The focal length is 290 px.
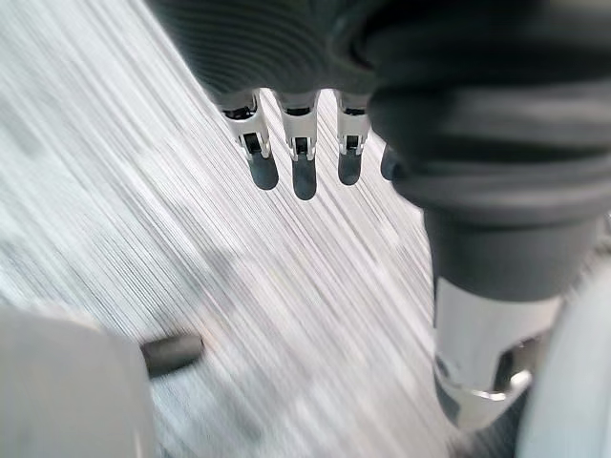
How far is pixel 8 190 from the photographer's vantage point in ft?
1.429

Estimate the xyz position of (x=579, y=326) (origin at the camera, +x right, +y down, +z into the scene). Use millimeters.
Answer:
(572, 196, 619)

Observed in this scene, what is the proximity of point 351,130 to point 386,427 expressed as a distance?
2.181ft

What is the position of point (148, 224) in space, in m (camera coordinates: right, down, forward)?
(-0.288, -0.020, 0.505)

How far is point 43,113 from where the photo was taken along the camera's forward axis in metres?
0.464

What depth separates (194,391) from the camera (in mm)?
492

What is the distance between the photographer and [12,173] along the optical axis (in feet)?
1.444

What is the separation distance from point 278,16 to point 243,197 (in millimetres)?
530

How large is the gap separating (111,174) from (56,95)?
0.150m

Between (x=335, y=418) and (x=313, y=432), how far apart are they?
0.050 m

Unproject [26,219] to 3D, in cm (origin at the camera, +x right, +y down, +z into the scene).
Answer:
(-44.1, -2.5, 44.1)

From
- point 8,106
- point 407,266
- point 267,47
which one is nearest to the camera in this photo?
point 267,47

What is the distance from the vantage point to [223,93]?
0.099 m

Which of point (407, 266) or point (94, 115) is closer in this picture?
point (94, 115)

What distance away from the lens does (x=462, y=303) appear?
6.2 centimetres

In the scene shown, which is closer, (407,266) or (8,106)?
(8,106)

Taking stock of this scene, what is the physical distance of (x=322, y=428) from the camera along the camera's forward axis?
22.16 inches

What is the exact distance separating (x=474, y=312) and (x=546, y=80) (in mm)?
43

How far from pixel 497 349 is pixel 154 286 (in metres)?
0.538

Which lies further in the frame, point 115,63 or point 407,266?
point 407,266

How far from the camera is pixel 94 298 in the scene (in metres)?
0.461

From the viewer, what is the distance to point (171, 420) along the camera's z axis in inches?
18.58

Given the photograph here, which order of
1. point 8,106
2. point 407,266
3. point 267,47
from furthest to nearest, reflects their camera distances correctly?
point 407,266 → point 8,106 → point 267,47
